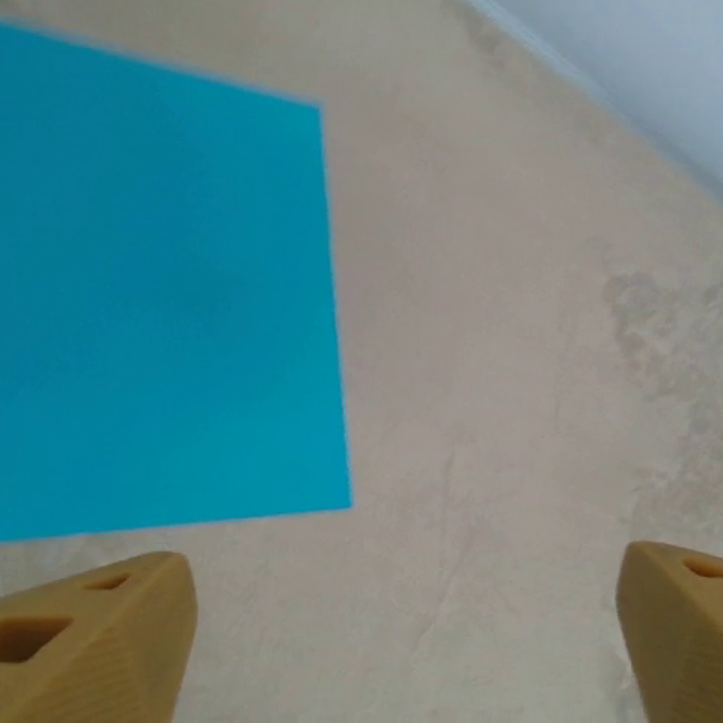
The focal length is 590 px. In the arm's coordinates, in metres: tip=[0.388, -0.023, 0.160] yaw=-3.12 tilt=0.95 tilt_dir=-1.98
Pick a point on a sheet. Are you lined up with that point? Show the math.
Sheet: at (116, 288)
Going straight down, the gripper lands at: (200, 579)
Gap right in the image ≈ -0.045 m
Gap up in the image ≈ 0.103 m
Image right, in the arm's axes = (cos(yaw), sin(yaw)) = (cos(-3.12), sin(-3.12)) = (-1.000, -0.022)
Image up, in the arm's axes = (-sin(yaw), cos(yaw)) = (0.022, -1.000)
Move = gap right × image right + gap up × image up = -0.045 × (-1.000, -0.022) + 0.103 × (0.022, -1.000) = (0.047, -0.102) m
Target = tip + move = (0.388, -0.023) + (0.047, -0.102) = (0.435, -0.125) m
Distance to move = √(0.047² + (-0.102)²) = 0.112 m
Lined up (within 0.02 m)? 0.112 ≥ 0.02, so no
